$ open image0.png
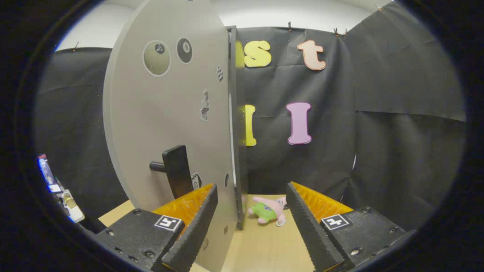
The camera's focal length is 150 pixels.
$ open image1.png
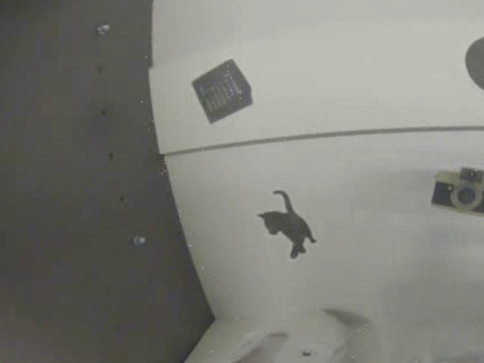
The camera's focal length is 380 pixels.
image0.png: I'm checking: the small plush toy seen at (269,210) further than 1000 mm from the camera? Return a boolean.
False
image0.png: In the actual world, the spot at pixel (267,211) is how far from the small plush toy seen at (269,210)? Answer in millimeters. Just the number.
9
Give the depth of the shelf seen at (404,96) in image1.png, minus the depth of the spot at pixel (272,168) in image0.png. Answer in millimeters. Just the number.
-779
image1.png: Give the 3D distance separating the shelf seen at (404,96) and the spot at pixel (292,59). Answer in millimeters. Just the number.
73
